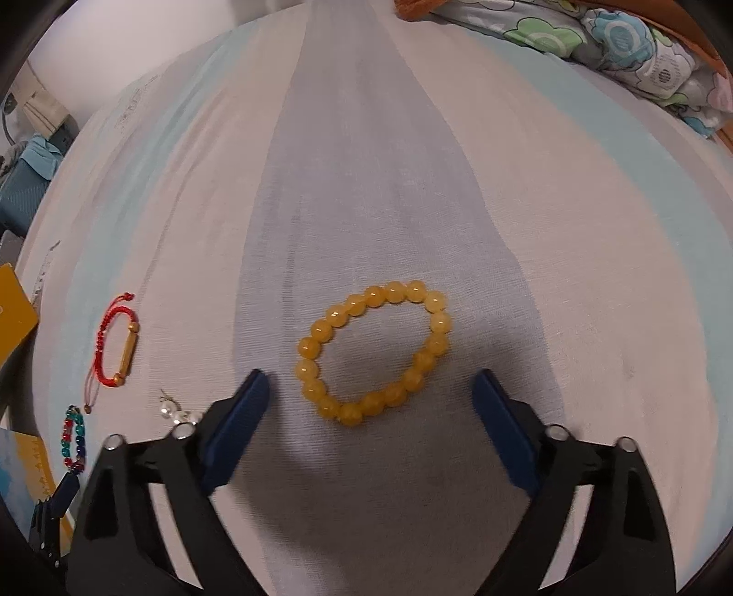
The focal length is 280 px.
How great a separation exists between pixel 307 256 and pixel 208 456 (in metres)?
0.110

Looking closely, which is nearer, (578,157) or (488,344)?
(488,344)

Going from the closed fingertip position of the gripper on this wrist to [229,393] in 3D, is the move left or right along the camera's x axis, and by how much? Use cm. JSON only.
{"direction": "left", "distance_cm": 7.2}

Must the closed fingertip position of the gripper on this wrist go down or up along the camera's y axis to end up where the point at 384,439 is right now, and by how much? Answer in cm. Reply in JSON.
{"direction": "down", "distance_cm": 2.2}

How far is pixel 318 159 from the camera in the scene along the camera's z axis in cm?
18.2

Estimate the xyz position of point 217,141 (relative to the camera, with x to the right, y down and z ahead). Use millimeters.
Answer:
(-160, -161, 225)

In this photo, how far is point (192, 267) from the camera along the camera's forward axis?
0.513 feet

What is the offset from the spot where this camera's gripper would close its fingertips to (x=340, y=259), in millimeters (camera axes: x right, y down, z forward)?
(-18, -57, 14)

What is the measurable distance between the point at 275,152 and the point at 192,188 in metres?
0.083

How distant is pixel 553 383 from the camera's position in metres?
0.105

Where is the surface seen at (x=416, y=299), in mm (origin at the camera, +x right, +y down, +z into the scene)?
(19, 0, 128)

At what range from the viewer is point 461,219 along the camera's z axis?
0.145 metres

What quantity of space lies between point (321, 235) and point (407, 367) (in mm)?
84

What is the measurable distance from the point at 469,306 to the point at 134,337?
0.206 meters

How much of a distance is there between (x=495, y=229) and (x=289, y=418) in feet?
0.459

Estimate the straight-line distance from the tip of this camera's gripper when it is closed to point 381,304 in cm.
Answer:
3.4

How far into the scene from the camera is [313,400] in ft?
0.372

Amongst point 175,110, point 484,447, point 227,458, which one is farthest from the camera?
point 175,110

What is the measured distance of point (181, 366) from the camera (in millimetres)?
129

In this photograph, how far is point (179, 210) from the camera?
186mm

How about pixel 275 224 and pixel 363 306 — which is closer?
pixel 363 306

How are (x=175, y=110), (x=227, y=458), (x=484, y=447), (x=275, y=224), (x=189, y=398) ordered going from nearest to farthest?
(x=227, y=458) → (x=484, y=447) → (x=189, y=398) → (x=275, y=224) → (x=175, y=110)

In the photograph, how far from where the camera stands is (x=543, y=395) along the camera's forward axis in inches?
4.10

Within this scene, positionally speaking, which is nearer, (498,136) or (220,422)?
(220,422)

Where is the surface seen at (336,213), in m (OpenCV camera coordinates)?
(-0.022, -0.049, 0.157)

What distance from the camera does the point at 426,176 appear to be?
0.161 m

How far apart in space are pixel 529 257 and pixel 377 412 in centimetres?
10.7
